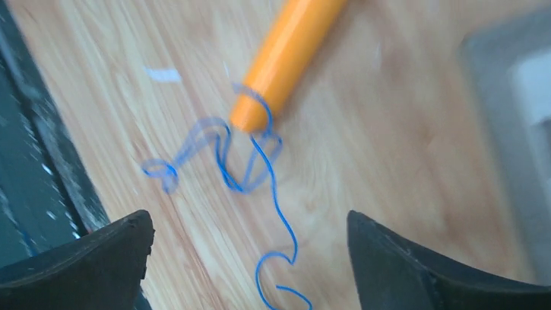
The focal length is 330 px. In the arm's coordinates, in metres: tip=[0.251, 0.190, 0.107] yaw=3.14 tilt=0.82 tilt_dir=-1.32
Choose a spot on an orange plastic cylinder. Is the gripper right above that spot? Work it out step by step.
Orange plastic cylinder: pixel (308, 15)
Going straight down, the gripper lands at: (287, 194)
Offset right in the image ≈ 0.020 m
Offset up in the image ≈ 0.112 m
Image right, in the arm's axes = (cos(yaw), sin(yaw)) = (cos(3.14), sin(3.14)) = (-1.000, 0.002)
Image up, in the arm's axes = (-sin(yaw), cos(yaw)) = (-0.002, -1.000)
Move = offset right · image right + offset up · image up = 0.020 · (-1.000, 0.002) + 0.112 · (-0.002, -1.000) = (-0.020, -0.112) m
Goal = tip + move = (0.251, 0.190) + (-0.020, -0.112) = (0.231, 0.078) m
Length of the move = √((-0.020)² + (-0.112)²) = 0.114 m
Lined up (within 0.02 m)? 0.114 ≥ 0.02, so no
